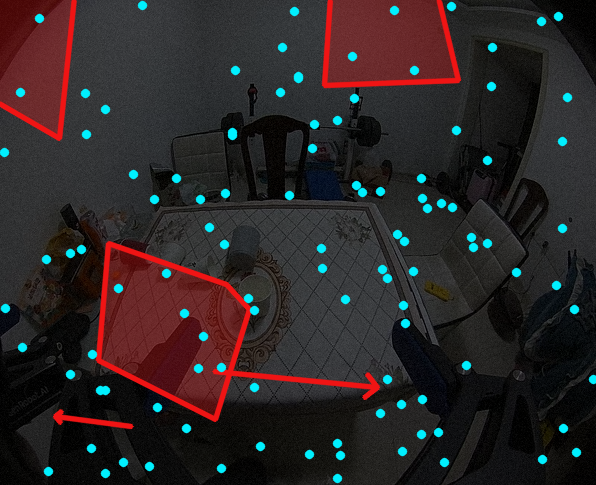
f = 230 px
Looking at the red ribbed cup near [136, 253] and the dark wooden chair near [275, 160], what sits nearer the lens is the red ribbed cup.
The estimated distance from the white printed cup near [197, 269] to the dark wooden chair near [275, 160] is 1.02 metres.
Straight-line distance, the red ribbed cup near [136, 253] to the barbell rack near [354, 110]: 2.19 metres.
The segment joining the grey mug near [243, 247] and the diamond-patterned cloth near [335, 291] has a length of 0.28 metres.
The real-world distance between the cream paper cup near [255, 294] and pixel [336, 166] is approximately 2.21 metres.
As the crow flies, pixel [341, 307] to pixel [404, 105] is 2.55 metres.
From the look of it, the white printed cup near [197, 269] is 0.57 metres from the camera.
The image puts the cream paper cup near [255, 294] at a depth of 0.50 metres.
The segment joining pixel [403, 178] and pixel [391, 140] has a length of 0.58 metres.
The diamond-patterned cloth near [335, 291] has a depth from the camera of 0.61 metres.
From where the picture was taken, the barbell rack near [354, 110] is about 1.90 metres away.
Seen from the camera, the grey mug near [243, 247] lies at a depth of 0.61 metres.
